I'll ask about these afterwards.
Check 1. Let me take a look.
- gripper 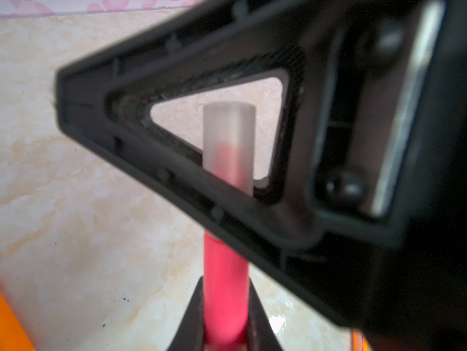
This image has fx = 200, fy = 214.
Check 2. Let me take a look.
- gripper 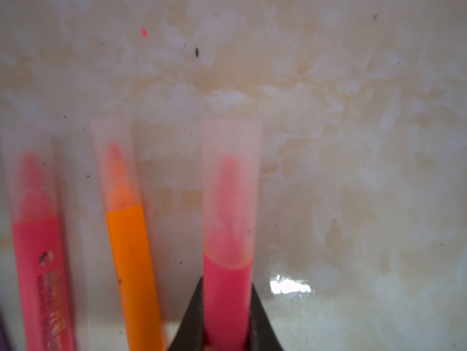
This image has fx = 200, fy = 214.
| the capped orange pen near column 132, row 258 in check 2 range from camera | 0.081 meters. |
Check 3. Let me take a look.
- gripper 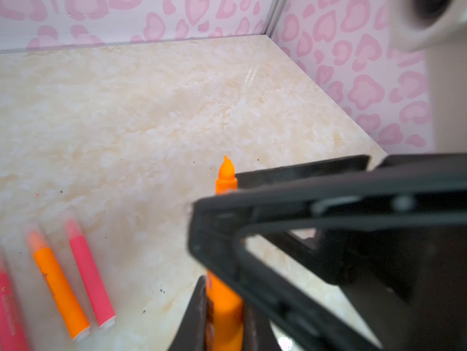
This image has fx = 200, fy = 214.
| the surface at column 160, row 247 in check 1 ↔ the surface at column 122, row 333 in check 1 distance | 0.081 meters. |
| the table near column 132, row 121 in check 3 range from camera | 0.334 meters. |
